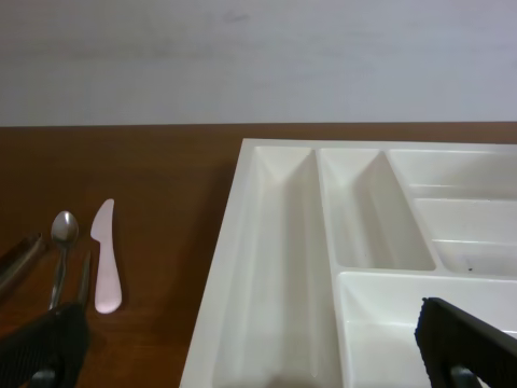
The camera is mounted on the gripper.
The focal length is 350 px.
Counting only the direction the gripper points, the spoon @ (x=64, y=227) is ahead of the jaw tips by 247 millimetres.
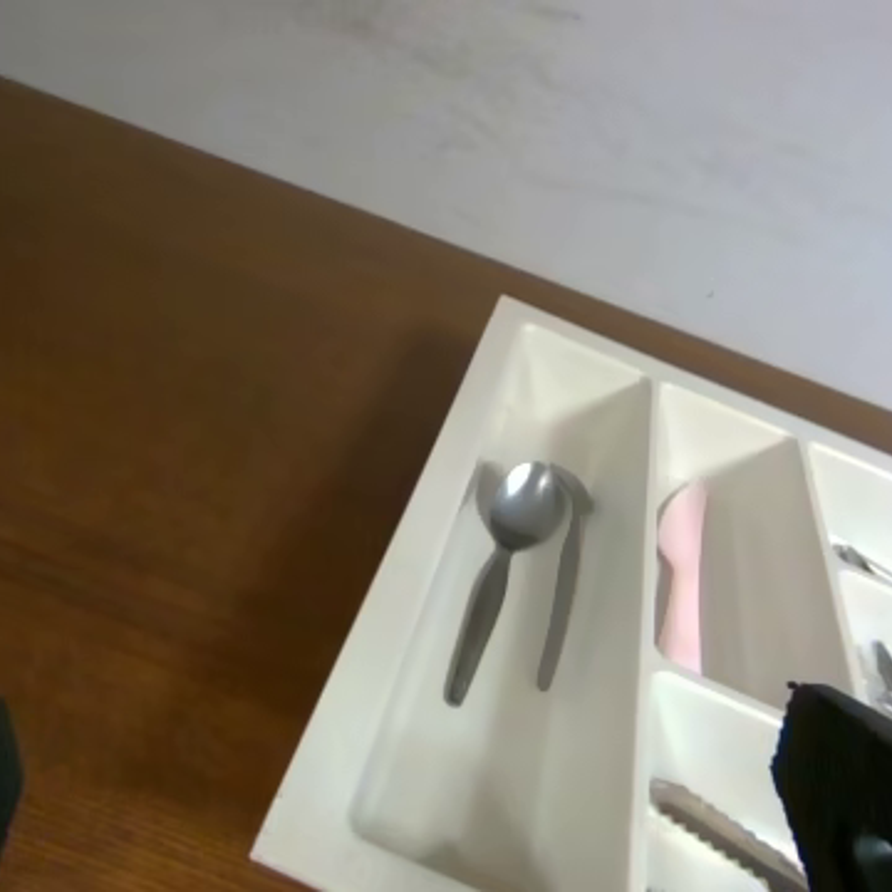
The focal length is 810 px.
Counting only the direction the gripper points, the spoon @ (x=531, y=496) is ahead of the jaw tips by 243 millimetres.
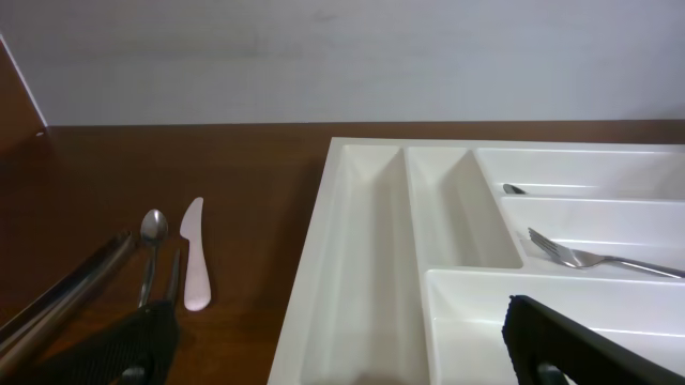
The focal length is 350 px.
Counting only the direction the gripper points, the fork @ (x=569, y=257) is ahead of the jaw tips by 203 millimetres.
